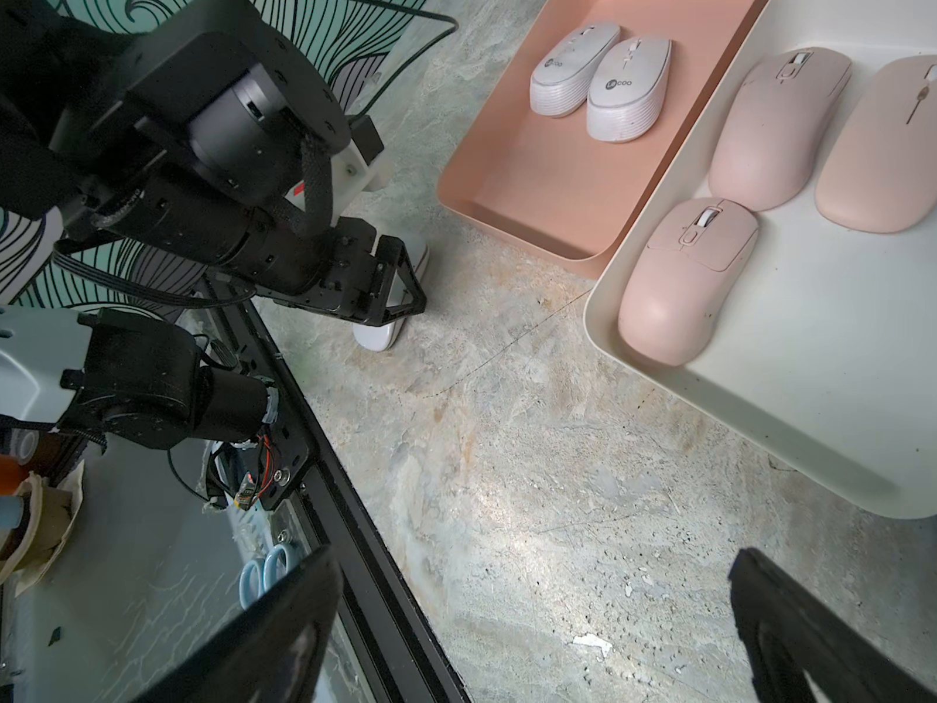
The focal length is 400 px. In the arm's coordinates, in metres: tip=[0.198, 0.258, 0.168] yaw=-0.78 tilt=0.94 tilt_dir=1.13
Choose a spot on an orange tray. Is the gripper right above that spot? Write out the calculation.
Orange tray: pixel (552, 188)
Going straight down, the gripper lands at: (646, 546)
Offset right in the picture ~ -0.050 m
Offset up in the picture ~ 0.265 m
Picture right, in the arm's axes = (cos(yaw), sin(yaw)) = (cos(-0.78), sin(-0.78)) = (0.711, -0.703)
Picture up, in the arm's axes = (-sin(yaw), cos(yaw)) = (0.703, 0.711)
Move = offset right * picture right + offset up * picture up = -0.050 * (0.711, -0.703) + 0.265 * (0.703, 0.711) = (0.151, 0.224) m
Goal = tip + move = (0.198, 0.258) + (0.151, 0.224) = (0.349, 0.482) m
Length of the move = sqrt(0.151**2 + 0.224**2) = 0.270 m
Lined up (within 0.02 m)? 0.270 >= 0.02, so no
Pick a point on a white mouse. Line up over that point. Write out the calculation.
White mouse: pixel (631, 79)
Going straight down, the gripper lands at: (646, 546)
Offset right in the picture ~ 0.029 m (measured parallel to the ground, though from here the point appears left of the landing spot)
Offset up in the picture ~ 0.307 m
Picture right, in the arm's axes = (cos(yaw), sin(yaw)) = (cos(-0.78), sin(-0.78)) = (0.711, -0.703)
Picture up, in the arm's axes = (-sin(yaw), cos(yaw)) = (0.703, 0.711)
Move = offset right * picture right + offset up * picture up = 0.029 * (0.711, -0.703) + 0.307 * (0.703, 0.711) = (0.236, 0.198) m
Goal = tip + move = (0.198, 0.258) + (0.236, 0.198) = (0.434, 0.456) m
Length of the move = sqrt(0.236**2 + 0.198**2) = 0.308 m
Lined up before the move (within 0.02 m)? 0.308 >= 0.02, so no
